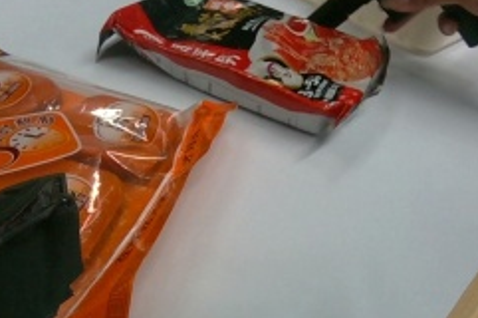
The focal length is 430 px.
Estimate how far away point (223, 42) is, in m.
0.317
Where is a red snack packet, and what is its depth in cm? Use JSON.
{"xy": [294, 70], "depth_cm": 29.8}
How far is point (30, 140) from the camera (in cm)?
21.0
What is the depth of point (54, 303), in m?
0.082
